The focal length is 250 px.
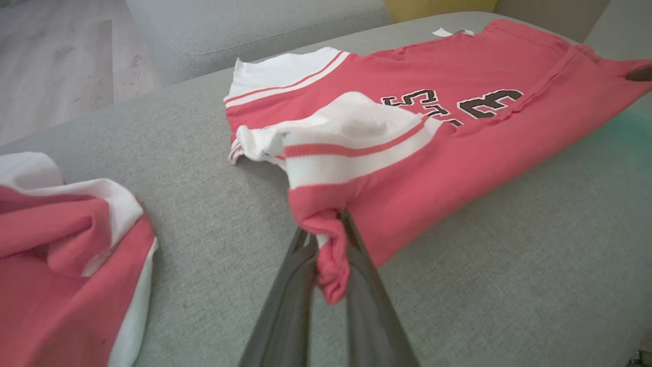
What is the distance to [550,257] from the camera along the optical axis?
0.171m

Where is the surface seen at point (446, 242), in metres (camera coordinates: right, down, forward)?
(0.084, 0.033, 0.172)

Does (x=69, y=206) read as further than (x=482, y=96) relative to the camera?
No

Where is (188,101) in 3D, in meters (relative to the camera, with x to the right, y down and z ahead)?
(-0.156, -0.106, 0.277)

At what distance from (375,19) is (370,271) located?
2.346 ft

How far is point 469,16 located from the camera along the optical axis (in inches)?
18.68

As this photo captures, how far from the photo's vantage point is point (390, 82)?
0.879ft

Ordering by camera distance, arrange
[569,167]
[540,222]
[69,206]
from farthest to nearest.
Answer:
[569,167], [540,222], [69,206]

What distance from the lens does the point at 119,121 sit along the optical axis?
0.264 meters

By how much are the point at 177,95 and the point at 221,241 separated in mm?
222

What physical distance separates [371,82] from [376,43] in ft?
0.476

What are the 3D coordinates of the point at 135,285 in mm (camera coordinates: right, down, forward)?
(-107, 51, 136)

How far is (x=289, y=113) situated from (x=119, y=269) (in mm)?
171

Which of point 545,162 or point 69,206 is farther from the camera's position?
point 545,162

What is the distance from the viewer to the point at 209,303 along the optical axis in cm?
14.7

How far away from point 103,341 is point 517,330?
0.227 meters

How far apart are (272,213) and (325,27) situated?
53.4 centimetres

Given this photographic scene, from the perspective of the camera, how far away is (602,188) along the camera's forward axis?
0.209 metres

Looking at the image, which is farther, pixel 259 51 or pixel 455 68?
pixel 259 51

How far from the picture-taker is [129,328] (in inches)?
5.02

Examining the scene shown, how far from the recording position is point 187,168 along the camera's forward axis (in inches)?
8.17

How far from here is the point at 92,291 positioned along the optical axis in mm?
126

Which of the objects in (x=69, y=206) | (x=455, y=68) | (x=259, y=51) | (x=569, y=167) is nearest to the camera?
(x=69, y=206)
